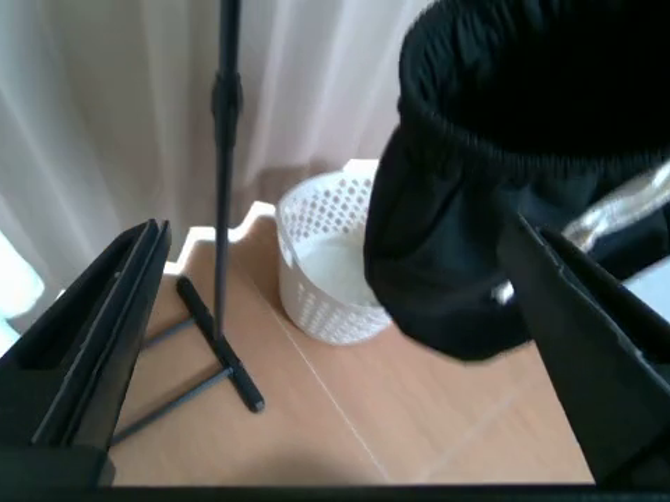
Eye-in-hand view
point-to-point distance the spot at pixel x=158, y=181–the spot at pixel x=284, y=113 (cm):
30.8
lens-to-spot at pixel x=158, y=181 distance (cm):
94.7
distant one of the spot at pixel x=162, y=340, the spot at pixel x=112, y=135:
spot at pixel x=162, y=340
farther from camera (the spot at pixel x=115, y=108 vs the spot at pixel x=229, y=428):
spot at pixel x=229, y=428
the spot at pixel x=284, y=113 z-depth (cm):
99.8
